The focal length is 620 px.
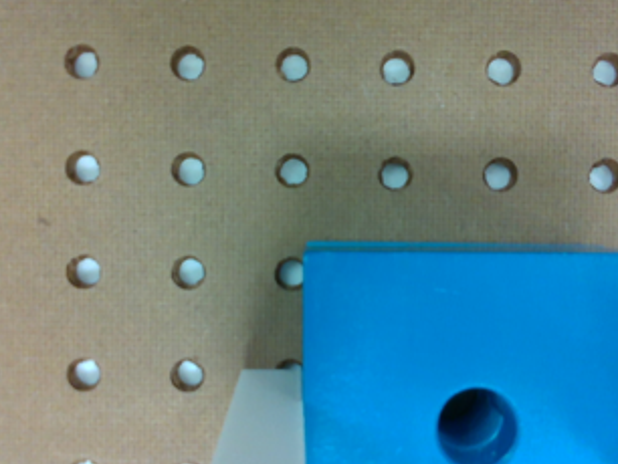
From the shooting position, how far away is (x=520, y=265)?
0.111m

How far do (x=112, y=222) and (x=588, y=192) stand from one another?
0.372ft

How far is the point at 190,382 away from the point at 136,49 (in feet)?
0.264

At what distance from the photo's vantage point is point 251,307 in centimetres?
14.9

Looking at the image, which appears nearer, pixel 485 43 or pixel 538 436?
pixel 538 436

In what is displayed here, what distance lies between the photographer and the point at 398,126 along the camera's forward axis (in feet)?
0.482

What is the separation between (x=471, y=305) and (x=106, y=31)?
10.4cm

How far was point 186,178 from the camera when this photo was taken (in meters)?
0.150

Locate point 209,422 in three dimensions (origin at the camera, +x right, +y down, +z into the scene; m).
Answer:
(-0.024, 0.046, 0.150)

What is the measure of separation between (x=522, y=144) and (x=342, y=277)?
2.56 inches

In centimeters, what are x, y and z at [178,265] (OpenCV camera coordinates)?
(-3.1, 0.8, 14.9)

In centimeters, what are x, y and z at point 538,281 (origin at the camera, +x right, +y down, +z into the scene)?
(4.1, 0.9, 11.1)

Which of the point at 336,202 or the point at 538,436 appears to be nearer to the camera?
the point at 538,436

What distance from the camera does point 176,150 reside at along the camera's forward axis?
14.7 centimetres

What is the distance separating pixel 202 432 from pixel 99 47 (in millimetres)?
95

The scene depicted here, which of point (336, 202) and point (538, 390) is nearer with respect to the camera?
point (538, 390)

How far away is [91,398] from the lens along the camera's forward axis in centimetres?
14.9

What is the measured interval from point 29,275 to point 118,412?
39mm

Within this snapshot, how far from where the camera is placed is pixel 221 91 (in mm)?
147

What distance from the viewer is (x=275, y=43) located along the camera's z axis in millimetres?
146

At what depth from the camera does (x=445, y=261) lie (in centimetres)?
11.0
